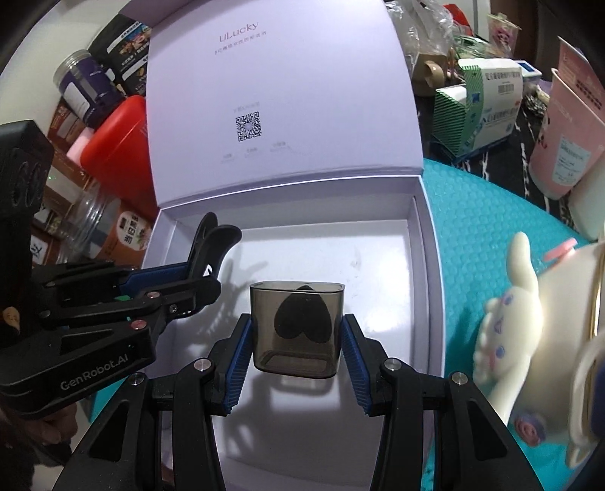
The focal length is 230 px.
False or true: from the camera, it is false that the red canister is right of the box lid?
True.
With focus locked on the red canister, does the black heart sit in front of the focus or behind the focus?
In front of the focus.
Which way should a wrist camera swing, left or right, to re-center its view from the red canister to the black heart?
Right.
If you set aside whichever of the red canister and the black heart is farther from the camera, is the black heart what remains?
Yes.
